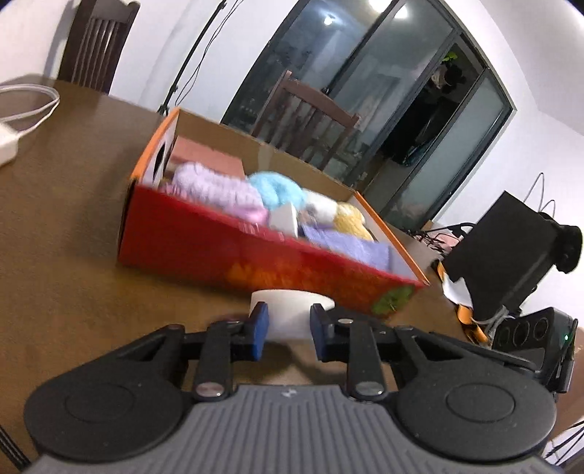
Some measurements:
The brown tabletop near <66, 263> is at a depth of 6in.
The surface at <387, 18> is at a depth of 56in.
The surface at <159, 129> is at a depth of 8in.
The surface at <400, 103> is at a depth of 75in.
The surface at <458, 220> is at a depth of 101in.
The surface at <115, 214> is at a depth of 8in.
